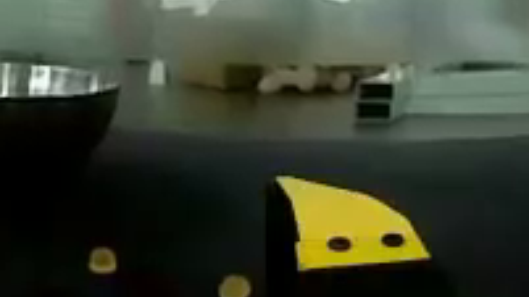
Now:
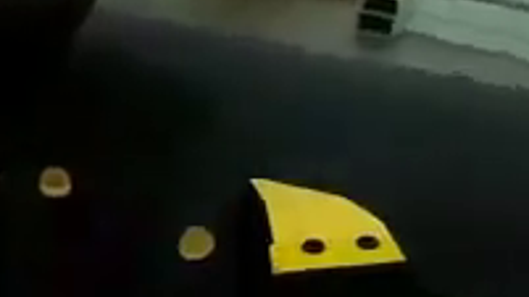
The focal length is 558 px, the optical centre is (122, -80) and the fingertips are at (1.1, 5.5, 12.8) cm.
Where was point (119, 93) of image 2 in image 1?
[136, 198]
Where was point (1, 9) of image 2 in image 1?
[28, 124]
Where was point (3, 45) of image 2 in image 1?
[31, 159]
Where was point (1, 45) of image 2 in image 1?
[29, 159]
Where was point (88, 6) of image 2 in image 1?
[107, 118]
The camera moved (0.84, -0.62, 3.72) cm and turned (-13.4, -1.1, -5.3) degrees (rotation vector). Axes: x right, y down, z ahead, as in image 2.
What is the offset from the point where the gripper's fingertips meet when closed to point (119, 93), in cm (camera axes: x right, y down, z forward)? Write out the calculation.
Same point in image 1: (136, 198)
Lens distortion: too large to triangulate
Depth by eye ≈ 38.0 cm
Right of the camera ≈ -0.2 cm
Down from the camera ≈ 12.2 cm
From the fingertips = (right, down, depth) − fingertips = (-0.2, 12.2, 38.0) − (1.1, 5.5, 12.8) = (-1.3, 6.7, 25.2) cm
Is that point where the fingertips would close? no
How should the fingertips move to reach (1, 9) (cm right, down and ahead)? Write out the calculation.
Same point in image 1: (28, 124)
Lens distortion: too large to triangulate
Depth by eye ≈ 28.1 cm
Right of the camera ≈ -6.3 cm
Down from the camera ≈ 4.6 cm
From the fingertips = (right, down, depth) − fingertips = (-6.3, 4.6, 28.1) − (1.1, 5.5, 12.8) = (-7.4, -0.9, 15.3) cm
Is that point where the fingertips would close? no
